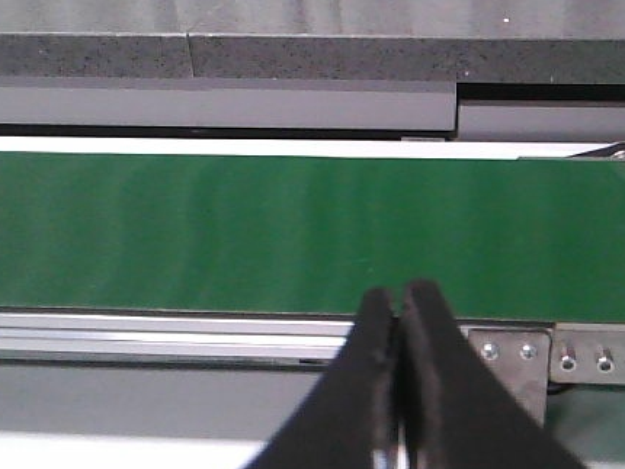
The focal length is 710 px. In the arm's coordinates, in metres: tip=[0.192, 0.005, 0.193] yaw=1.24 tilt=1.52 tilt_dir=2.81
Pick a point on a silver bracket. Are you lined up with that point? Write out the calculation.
Silver bracket: pixel (516, 356)
Going straight down, the gripper lands: below the image
Offset right in the image ≈ 0.048 m
Offset up in the image ≈ 0.147 m
Image right, in the arm's axes = (cos(yaw), sin(yaw)) = (cos(1.24), sin(1.24)) = (0.325, 0.946)
Image up, in the arm's axes = (-sin(yaw), cos(yaw)) = (-0.946, 0.325)
Move = offset right × image right + offset up × image up = 0.048 × (0.325, 0.946) + 0.147 × (-0.946, 0.325) = (-0.123, 0.093) m
Target = tip + move = (0.192, 0.005) + (-0.123, 0.093) = (0.069, 0.098) m
Distance to move = √((-0.123)² + 0.093²) = 0.154 m
Lined up (within 0.02 m)? 0.154 ≥ 0.02, so no
